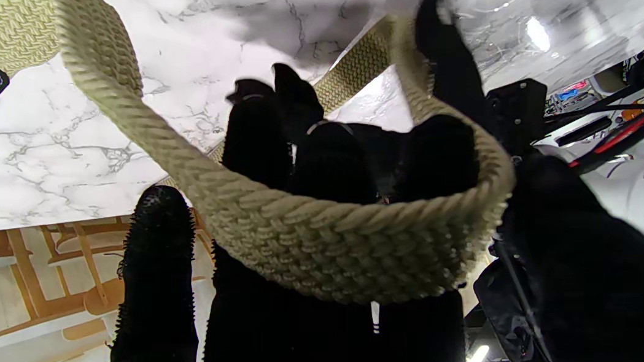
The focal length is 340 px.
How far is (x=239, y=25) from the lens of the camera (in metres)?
0.217

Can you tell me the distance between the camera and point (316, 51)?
275 millimetres

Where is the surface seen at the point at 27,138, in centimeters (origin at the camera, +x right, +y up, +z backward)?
(-22.5, 3.3, -25.3)

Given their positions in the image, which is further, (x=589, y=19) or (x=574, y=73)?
(x=574, y=73)

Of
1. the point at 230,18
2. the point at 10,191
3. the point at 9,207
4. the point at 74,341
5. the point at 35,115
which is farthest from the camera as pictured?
the point at 74,341

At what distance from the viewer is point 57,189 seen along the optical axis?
0.353 metres

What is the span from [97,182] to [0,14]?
10.39 inches

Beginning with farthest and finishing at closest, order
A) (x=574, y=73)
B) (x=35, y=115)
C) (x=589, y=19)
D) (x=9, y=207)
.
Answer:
(x=574, y=73) → (x=589, y=19) → (x=9, y=207) → (x=35, y=115)

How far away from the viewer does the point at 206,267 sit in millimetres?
806

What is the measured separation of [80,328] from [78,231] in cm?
16.9

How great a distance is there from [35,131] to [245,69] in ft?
0.539

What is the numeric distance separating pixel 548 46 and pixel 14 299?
0.826 metres

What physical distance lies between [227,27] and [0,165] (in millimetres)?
232

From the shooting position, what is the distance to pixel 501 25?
33.6cm

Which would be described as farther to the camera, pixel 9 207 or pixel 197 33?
pixel 9 207

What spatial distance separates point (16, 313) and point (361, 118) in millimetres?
575

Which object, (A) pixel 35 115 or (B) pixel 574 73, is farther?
(B) pixel 574 73

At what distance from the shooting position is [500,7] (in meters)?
0.301

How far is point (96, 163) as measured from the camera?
0.330 meters

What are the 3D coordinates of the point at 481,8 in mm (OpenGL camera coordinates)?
(139, 151, -294)

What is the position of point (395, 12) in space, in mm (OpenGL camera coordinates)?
(57, 130, -259)

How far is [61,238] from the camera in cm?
57.4

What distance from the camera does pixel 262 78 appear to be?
28.6cm
